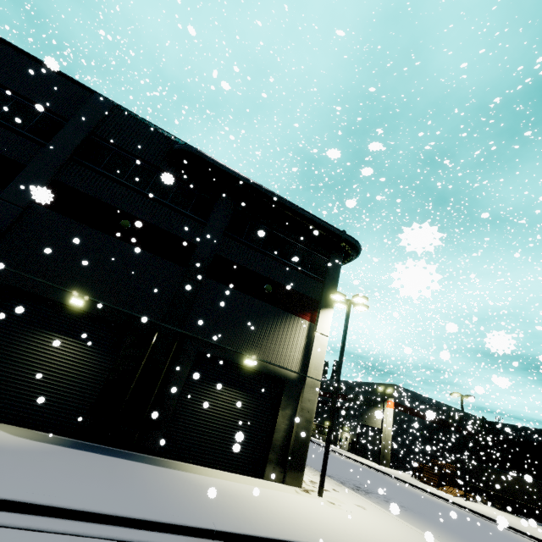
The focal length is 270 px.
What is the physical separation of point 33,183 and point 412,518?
2530 centimetres

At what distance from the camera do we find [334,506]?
11.5 meters

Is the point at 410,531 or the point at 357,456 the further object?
the point at 357,456

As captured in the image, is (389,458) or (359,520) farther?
(389,458)

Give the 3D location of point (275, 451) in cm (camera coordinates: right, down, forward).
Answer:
(22, 870, 1304)

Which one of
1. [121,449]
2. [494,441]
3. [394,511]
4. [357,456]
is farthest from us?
[494,441]

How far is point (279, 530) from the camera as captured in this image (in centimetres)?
764

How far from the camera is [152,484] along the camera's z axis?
8.12 metres

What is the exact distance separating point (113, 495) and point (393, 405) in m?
42.3

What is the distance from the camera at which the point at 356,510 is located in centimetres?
1200

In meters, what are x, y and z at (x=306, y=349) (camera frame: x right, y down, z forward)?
(2.05, 4.45, 15.41)

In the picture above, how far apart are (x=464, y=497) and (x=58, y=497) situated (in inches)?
1428

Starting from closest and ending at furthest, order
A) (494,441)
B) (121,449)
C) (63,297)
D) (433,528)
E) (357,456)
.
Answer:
(121,449) → (63,297) → (433,528) → (357,456) → (494,441)

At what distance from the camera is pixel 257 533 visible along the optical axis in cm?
703

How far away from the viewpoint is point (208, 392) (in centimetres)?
1288

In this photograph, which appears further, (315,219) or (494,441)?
(494,441)

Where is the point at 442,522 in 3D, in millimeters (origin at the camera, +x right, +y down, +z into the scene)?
(9843, 14412, 15555)

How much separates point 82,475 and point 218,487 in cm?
447

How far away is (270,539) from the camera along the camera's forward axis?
23.2 feet

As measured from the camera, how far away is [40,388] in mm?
10398

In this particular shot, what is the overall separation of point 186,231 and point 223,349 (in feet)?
21.1

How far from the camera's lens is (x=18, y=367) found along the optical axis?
1031 centimetres

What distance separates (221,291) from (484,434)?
57.5m
